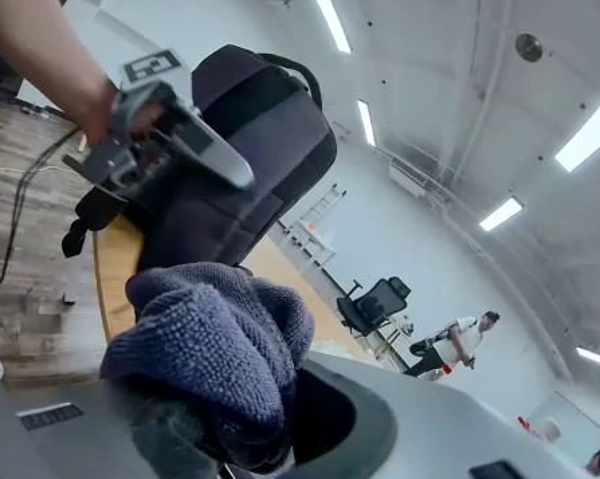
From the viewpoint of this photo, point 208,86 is 24.1 centimetres away.
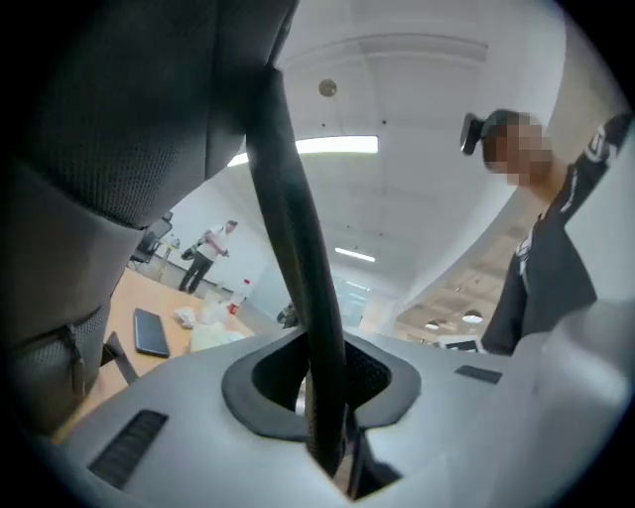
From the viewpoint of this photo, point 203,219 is 363.1 centimetres away.
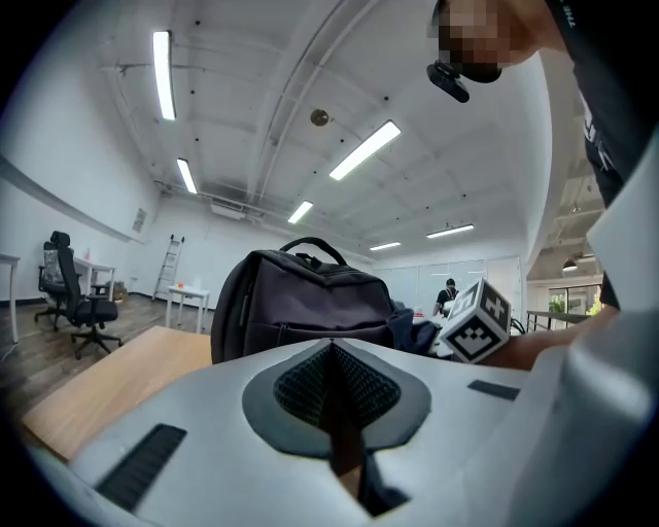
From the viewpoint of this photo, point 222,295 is 16.9 centimetres away.
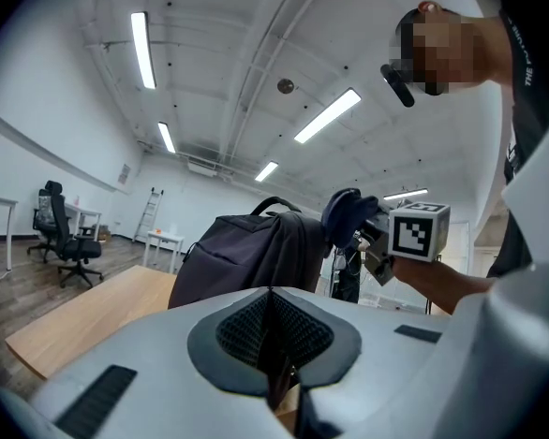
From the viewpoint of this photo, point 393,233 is 17.5 centimetres away.
